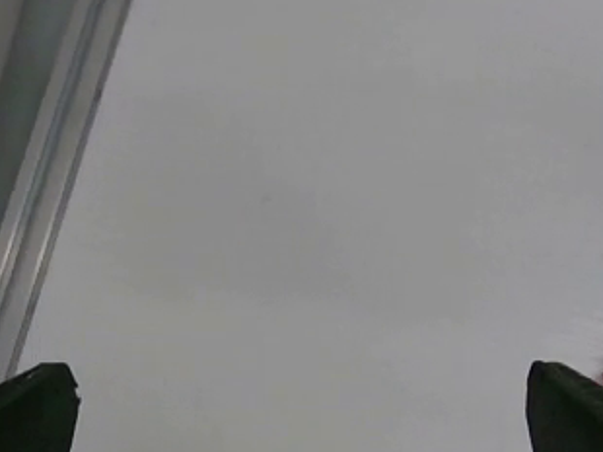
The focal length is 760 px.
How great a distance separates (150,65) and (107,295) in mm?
125

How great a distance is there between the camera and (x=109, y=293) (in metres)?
0.38

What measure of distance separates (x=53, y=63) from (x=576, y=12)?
1.029 feet

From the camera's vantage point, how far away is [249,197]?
1.244 feet

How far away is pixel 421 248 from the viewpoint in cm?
35.6

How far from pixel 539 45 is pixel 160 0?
20.1 cm

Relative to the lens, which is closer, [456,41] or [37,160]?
[456,41]

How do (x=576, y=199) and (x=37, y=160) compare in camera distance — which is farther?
(x=37, y=160)

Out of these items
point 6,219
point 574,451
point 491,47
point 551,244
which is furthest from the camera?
point 6,219

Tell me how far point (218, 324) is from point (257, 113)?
0.11 metres

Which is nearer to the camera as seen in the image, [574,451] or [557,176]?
[574,451]

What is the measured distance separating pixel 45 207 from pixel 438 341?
0.733 feet

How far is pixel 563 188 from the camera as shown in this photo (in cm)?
35.4

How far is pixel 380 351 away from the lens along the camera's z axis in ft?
1.13

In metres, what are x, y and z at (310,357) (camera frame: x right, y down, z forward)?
(0.004, 0.061, 0.349)

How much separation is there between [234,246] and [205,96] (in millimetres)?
83

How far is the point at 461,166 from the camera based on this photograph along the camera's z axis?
0.36 m

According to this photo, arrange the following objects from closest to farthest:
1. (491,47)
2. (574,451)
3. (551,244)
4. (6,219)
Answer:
(574,451) → (551,244) → (491,47) → (6,219)

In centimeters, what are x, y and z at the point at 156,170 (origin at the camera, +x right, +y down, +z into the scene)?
(-7.3, -2.7, 39.3)

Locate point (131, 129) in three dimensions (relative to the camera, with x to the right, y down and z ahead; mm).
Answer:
(-88, -49, 403)

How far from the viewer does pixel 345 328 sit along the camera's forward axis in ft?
1.15

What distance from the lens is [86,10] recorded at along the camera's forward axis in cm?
45.4

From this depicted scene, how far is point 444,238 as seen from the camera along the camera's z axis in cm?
35.6
